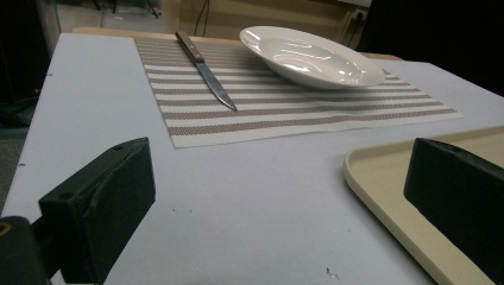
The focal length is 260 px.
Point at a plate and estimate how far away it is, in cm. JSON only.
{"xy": [312, 61], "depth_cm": 41.1}
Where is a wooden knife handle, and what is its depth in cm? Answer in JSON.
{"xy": [186, 43], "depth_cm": 35.7}
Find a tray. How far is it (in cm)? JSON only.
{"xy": [375, 168], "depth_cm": 22.7}
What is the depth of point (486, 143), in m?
0.334
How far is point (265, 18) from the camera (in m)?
1.606
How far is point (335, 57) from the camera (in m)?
0.418
